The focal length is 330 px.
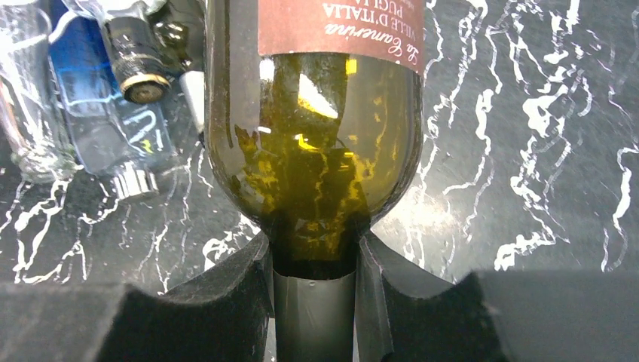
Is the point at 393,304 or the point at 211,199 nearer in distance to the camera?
the point at 393,304

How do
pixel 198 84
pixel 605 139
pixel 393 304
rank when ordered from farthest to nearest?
pixel 605 139, pixel 198 84, pixel 393 304

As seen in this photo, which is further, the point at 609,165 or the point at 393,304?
the point at 609,165

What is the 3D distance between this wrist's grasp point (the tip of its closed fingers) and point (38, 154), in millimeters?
186

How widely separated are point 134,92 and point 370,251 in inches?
7.11

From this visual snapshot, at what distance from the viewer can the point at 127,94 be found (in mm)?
200

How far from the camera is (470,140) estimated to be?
329 millimetres

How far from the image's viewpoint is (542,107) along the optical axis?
328 mm

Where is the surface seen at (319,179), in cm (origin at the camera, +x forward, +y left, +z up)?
(9.0, 0.0, 0.1)

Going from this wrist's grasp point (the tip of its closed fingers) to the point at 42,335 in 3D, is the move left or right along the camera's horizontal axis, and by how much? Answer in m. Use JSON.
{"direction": "left", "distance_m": 0.024}

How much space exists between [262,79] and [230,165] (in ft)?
0.088

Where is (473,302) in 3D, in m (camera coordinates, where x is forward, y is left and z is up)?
(0.037, -0.017, -0.013)

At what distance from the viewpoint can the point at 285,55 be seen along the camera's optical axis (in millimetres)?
82

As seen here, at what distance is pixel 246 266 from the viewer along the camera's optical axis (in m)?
0.089

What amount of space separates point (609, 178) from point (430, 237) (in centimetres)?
18.3

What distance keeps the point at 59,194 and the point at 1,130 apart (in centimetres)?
10.8

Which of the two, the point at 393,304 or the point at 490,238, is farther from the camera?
the point at 490,238

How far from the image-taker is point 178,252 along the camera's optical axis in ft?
1.102

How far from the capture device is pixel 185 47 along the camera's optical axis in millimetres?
291

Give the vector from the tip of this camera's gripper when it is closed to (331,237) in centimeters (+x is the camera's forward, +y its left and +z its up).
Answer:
(-4.9, -0.6, 0.3)

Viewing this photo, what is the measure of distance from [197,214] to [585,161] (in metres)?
0.392

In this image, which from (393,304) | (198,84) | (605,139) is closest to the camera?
(393,304)

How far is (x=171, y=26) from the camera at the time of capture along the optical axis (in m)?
0.281

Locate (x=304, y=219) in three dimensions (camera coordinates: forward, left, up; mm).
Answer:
(97, 5, -10)

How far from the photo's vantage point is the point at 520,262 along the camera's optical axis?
0.311 metres

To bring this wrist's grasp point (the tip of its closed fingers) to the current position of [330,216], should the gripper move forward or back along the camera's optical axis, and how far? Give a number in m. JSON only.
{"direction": "back", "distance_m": 0.053}

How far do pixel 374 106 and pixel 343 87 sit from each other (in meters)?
0.010
